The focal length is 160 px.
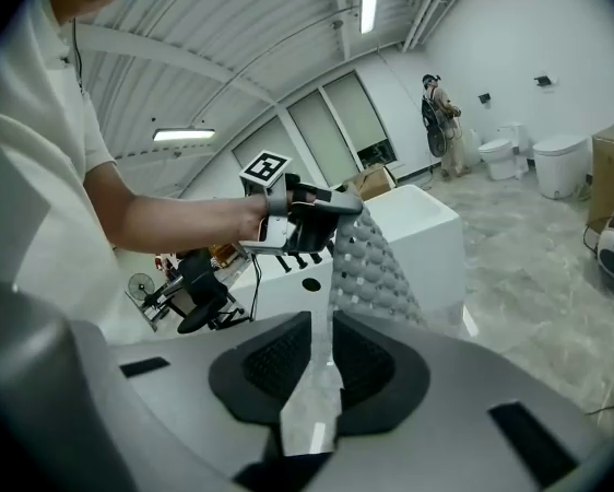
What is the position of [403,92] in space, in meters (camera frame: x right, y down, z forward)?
(1.820, -2.956, 2.113)

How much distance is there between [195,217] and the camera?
0.219m

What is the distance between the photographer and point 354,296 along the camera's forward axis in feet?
0.729

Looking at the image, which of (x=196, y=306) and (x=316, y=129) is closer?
(x=196, y=306)

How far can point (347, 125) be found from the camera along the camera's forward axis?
2.874m

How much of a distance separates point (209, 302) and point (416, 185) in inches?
137.33

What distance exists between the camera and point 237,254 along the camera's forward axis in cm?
462.8

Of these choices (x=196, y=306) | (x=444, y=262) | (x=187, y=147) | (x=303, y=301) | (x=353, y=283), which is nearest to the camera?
(x=353, y=283)

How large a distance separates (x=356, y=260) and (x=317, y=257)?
1.942 feet

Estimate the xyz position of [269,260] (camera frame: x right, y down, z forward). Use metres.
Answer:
(-0.294, 0.116, 1.284)

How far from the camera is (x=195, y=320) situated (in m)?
1.333

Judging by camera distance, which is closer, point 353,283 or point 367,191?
point 353,283

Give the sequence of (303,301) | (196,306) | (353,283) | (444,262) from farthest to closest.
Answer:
(196,306) → (303,301) → (444,262) → (353,283)

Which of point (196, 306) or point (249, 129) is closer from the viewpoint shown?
point (196, 306)

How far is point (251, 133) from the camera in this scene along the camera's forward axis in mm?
3349

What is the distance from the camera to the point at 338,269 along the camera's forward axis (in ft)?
0.808

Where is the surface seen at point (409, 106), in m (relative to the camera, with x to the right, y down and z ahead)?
(1.944, -2.695, 2.224)

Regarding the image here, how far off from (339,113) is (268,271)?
348.4cm

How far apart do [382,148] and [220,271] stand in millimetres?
5073

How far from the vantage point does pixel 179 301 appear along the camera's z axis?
5.298 ft

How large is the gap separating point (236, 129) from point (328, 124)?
2090 mm

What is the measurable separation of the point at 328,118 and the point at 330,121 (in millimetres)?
85

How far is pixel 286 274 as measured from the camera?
92.4 cm
